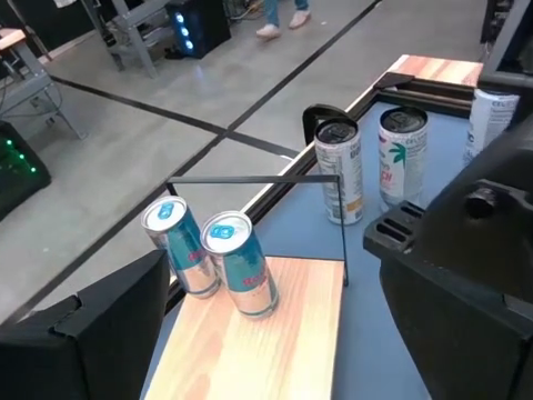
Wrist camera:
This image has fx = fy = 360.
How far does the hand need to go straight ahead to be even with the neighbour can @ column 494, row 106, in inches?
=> 13.5in
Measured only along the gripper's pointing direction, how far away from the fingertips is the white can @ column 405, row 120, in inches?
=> 13.5in
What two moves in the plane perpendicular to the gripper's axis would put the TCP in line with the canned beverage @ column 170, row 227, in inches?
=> left by 3.4in, down by 3.7in
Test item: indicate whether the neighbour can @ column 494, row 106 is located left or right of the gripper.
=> right
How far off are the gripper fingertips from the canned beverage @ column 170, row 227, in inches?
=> 10.9in
